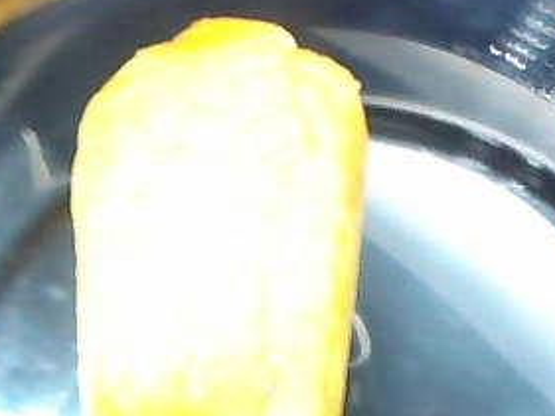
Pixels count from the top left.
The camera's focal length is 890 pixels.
Q: I need to know if the corn located at column 218, row 393 is closer than 200 mm to the camera. Reply YES or NO.
A: YES
Q: How far off is pixel column 368, row 349 from whoever took this picture, in millimetres? Reply in plain English.
A: The depth of pixel column 368, row 349 is 176 mm.
Q: Tell me how far into the scene pixel column 431, row 137 sits, measured from the camera. In millimetres, please. Reply in plain English.
A: The estimated depth of pixel column 431, row 137 from the camera is 174 mm.
Q: If you measured from the camera, how much farther would pixel column 439, row 131 be than pixel column 101, row 176, in millimetres? Reply in plain English.
A: Compared with pixel column 101, row 176, pixel column 439, row 131 is farther from the lens by 63 mm.
Q: Kindly provide the distance between the corn located at column 218, row 393 and pixel column 439, row 131. In millimetres, please. Reply in plain English.
A: The actual distance between the corn located at column 218, row 393 and pixel column 439, row 131 is close to 88 mm.
